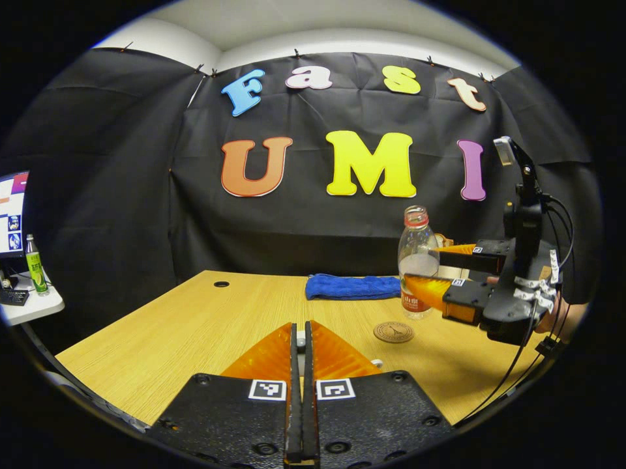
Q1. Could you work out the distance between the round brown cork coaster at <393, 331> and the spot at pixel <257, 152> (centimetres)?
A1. 85.4

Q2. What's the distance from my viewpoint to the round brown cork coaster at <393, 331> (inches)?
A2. 14.2

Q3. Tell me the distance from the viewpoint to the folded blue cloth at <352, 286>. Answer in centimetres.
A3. 60.2

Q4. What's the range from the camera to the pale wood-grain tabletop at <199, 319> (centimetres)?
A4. 36.9

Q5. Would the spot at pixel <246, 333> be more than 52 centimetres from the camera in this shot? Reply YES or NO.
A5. NO

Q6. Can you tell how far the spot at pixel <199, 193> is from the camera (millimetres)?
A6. 769

